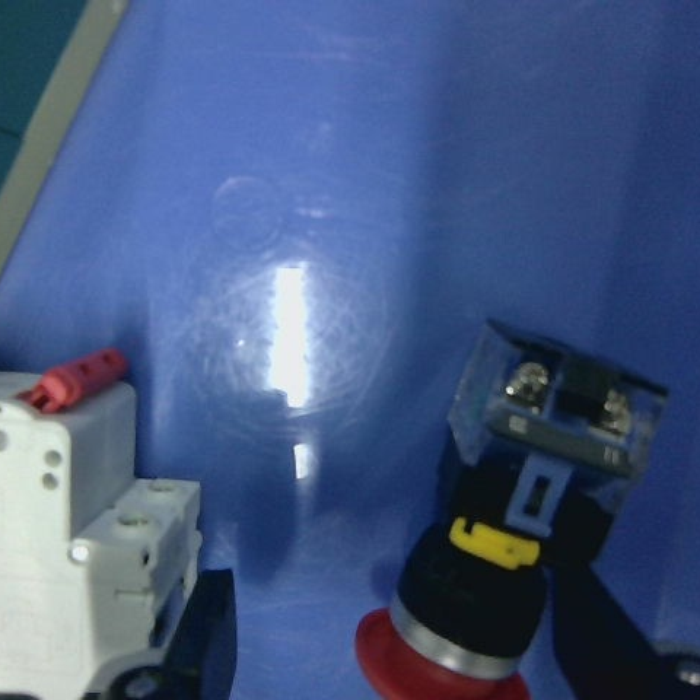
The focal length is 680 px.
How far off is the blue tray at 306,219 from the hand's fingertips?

The Euclidean distance from the gripper fingertips to the blue tray at 306,219 is 89 mm.

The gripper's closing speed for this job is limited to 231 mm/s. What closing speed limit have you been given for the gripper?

231 mm/s

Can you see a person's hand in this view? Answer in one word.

No

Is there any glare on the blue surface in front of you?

Yes, a bright white reflection.

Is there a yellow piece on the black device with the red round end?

Yes, there is.

